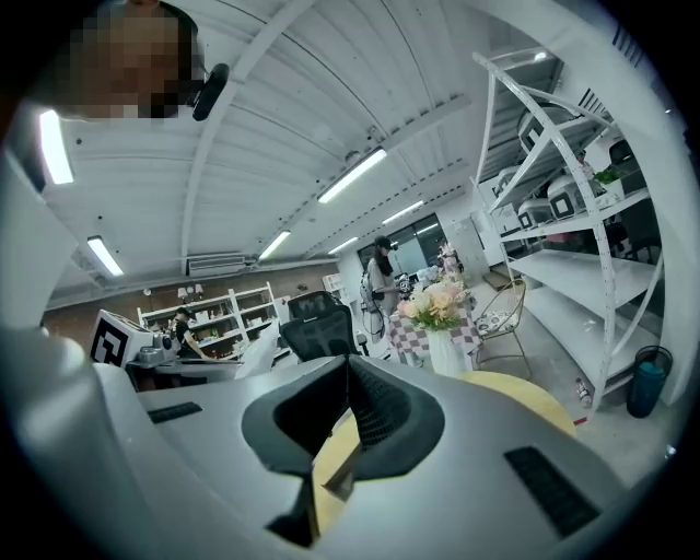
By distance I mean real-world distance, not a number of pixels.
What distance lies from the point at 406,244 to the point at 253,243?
438.1 centimetres

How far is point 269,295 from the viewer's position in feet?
13.708

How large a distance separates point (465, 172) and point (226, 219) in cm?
540.8

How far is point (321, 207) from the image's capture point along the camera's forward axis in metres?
3.292

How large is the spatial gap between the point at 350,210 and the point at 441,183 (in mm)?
2512

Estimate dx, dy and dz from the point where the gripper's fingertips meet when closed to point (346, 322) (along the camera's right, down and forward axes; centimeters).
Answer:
(-2.5, 27.0, 102.6)

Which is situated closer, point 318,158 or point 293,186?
point 318,158

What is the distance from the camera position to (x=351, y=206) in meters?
3.711

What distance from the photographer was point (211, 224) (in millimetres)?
2335

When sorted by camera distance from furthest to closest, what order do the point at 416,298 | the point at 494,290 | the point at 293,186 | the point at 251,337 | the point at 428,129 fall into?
the point at 251,337 > the point at 494,290 > the point at 293,186 > the point at 428,129 > the point at 416,298

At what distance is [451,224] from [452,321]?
5217 mm

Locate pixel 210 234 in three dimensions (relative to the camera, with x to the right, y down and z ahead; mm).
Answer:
(-2675, -791, 2558)

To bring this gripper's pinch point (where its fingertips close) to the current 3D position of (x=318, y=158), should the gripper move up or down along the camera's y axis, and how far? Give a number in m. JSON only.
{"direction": "up", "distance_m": 1.683}

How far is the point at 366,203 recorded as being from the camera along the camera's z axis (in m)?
3.842

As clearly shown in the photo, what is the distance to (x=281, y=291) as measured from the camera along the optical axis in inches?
190.10

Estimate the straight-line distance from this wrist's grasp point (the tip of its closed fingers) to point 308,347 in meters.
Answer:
1.159

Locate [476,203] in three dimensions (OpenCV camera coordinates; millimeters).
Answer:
(3684, -2116, 3948)

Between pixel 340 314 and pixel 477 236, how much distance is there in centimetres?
496.6

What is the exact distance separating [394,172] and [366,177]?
58.9 centimetres

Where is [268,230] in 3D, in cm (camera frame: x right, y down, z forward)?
(-181.4, -101.2, 337.0)

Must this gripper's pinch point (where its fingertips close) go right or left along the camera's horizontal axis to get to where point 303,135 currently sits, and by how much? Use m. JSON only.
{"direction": "left", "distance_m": 0.543}

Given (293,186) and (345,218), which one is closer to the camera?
(293,186)

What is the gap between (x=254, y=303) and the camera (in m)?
4.097

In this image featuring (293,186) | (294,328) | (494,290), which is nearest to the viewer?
(294,328)

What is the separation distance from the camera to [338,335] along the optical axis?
44.95 inches

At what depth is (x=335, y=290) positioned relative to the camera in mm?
4773
